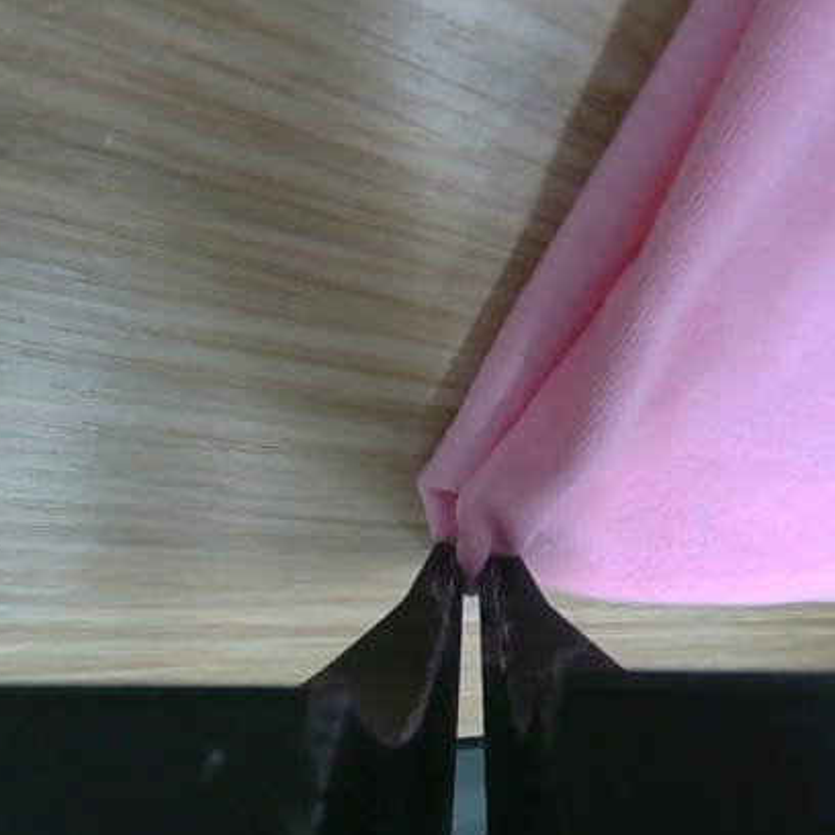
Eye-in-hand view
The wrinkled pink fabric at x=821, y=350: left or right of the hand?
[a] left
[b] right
[b] right
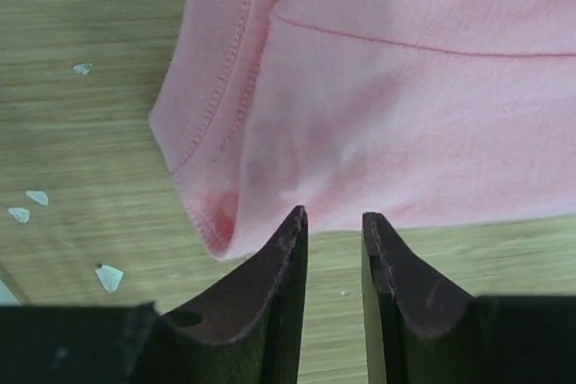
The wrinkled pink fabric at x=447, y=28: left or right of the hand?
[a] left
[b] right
[b] right
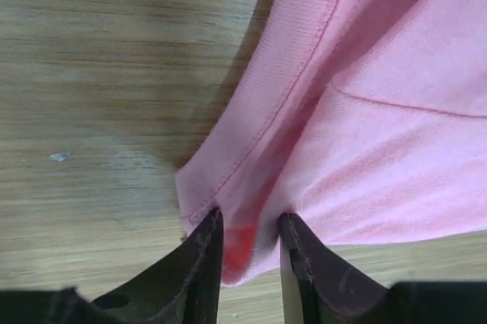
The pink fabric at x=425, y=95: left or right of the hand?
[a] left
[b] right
[b] right
